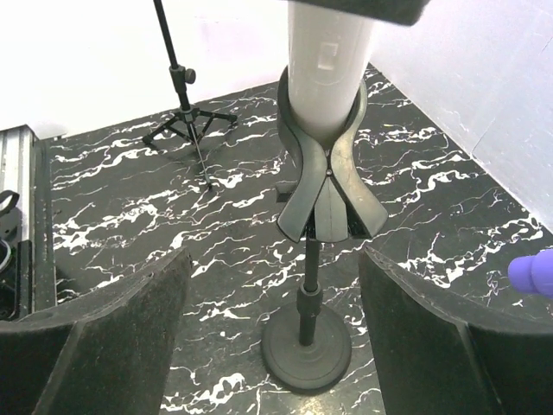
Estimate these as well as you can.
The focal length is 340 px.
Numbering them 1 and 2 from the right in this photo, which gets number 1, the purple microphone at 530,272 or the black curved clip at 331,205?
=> the purple microphone
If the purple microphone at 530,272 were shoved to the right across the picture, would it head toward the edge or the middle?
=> the edge
